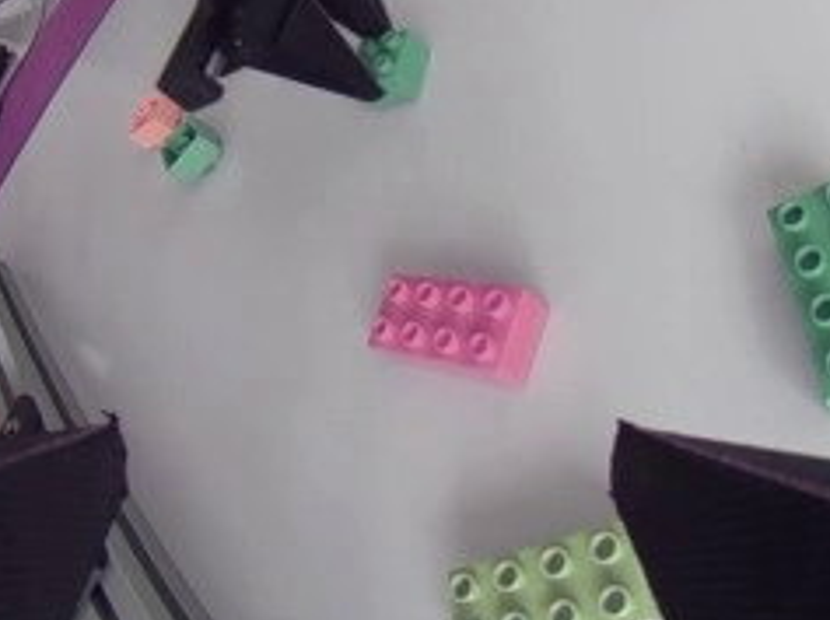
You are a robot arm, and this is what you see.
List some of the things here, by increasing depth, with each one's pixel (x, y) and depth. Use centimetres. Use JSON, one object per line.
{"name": "pink toy brick", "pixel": [492, 334], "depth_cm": 26.6}
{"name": "light green toy brick", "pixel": [400, 61], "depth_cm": 37.8}
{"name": "light green toy brick", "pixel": [194, 148], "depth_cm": 46.8}
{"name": "pink toy brick", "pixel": [152, 124], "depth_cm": 52.8}

